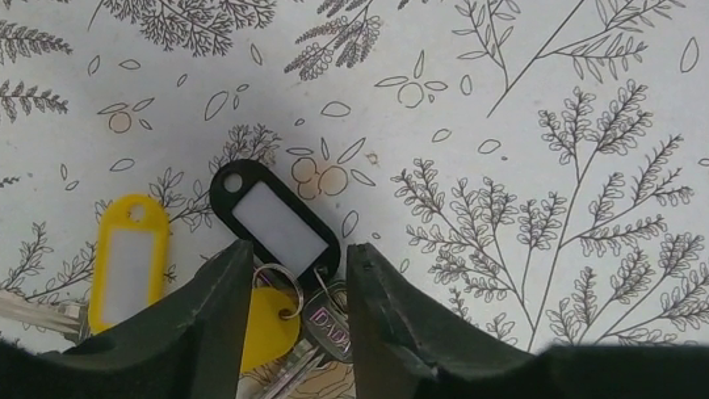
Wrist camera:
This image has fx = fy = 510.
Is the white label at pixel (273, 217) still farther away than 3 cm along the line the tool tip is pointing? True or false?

false

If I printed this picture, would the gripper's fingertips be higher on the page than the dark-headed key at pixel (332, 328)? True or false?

True.

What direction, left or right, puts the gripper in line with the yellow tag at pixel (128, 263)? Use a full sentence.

Horizontally, the yellow tag at pixel (128, 263) is offset from the gripper to the left.

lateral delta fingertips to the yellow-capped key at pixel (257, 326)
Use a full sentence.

Measured sideways from the fingers, the position of the yellow-capped key at pixel (257, 326) is 1.2 cm to the left.

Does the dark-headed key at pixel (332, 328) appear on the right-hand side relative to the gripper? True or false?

true

